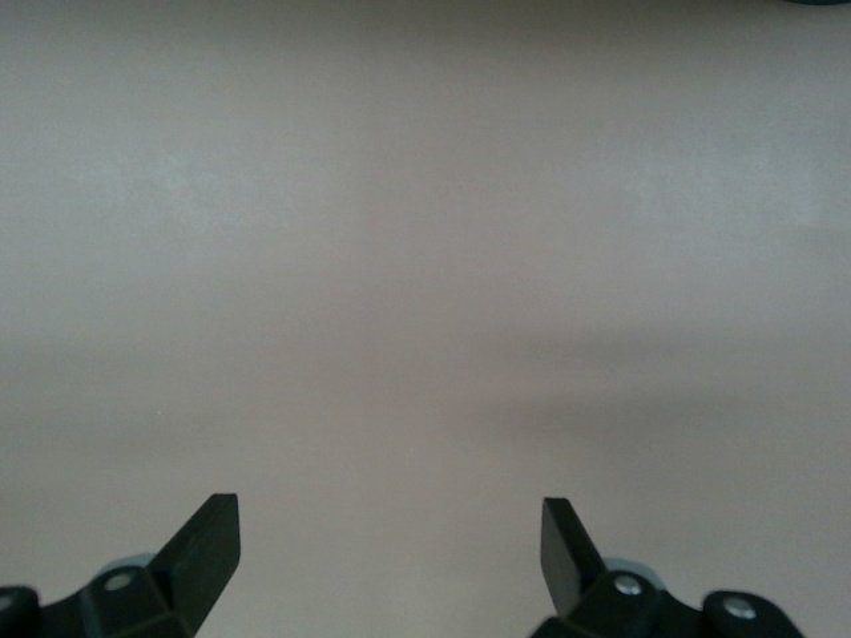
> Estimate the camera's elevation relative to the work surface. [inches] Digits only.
21.5
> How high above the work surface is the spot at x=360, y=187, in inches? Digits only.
0.0
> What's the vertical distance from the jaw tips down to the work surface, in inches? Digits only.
15.5
